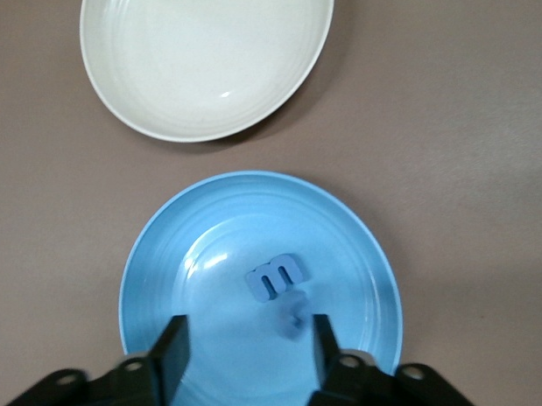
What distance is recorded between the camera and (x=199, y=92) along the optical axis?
28.2 centimetres

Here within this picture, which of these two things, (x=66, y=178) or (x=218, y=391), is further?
(x=66, y=178)

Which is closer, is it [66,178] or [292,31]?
[292,31]

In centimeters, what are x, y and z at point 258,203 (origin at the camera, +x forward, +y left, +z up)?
(26.0, 0.9, 0.0)

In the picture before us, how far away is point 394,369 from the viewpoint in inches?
8.38

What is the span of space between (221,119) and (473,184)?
0.631 feet

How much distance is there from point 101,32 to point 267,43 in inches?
5.73

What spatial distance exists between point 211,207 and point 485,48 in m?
0.229

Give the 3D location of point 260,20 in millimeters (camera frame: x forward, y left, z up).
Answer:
(275, 9, 149)

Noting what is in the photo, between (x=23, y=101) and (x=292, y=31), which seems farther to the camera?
(x=23, y=101)

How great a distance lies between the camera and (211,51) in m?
0.283

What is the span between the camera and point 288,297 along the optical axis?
25.6 cm

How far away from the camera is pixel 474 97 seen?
0.237 meters

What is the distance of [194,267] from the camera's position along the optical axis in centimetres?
27.3

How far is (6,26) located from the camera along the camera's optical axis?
331 mm

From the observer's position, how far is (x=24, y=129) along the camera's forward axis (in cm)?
32.1

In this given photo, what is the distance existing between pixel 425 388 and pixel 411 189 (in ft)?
0.558
